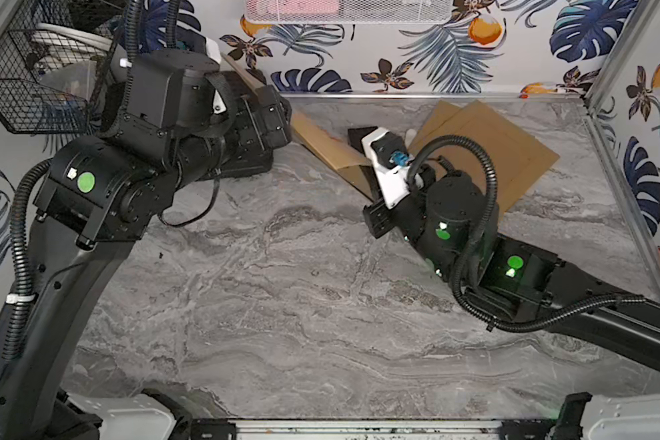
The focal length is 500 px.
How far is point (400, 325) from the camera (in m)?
0.89
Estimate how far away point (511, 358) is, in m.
0.85
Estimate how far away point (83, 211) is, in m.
0.37
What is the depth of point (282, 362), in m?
0.85
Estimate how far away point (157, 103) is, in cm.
40.2
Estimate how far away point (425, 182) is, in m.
0.62
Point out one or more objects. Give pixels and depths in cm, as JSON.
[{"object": "black wire basket", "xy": [31, 61], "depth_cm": 85.8}]
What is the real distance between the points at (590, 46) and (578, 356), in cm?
70.1
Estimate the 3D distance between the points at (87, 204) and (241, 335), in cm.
57.7
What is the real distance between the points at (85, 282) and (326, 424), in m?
0.51
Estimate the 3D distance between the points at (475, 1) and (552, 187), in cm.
43.6
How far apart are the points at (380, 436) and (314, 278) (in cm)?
28.7
